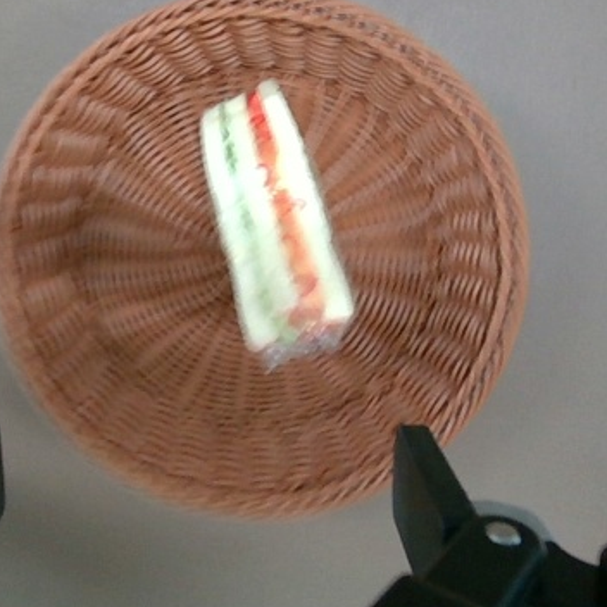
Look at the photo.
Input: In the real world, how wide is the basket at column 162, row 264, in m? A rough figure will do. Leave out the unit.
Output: 0.29
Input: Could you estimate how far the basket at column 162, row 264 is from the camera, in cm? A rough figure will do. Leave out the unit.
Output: 41
